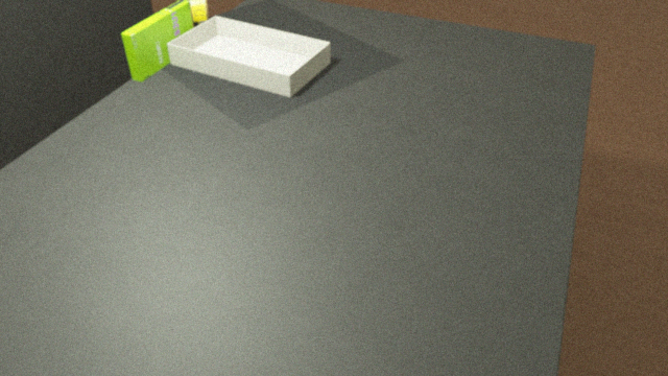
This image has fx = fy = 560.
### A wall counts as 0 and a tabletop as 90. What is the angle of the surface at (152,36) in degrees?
0

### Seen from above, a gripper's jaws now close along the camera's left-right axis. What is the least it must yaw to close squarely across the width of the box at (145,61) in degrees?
23

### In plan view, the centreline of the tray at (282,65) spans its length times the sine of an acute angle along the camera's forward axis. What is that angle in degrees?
28

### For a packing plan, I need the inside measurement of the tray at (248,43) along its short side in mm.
143

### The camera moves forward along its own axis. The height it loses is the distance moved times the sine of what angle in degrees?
39

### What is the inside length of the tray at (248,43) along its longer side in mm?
259

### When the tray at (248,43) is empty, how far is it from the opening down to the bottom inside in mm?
40

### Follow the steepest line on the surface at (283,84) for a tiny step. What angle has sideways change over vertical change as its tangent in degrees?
0

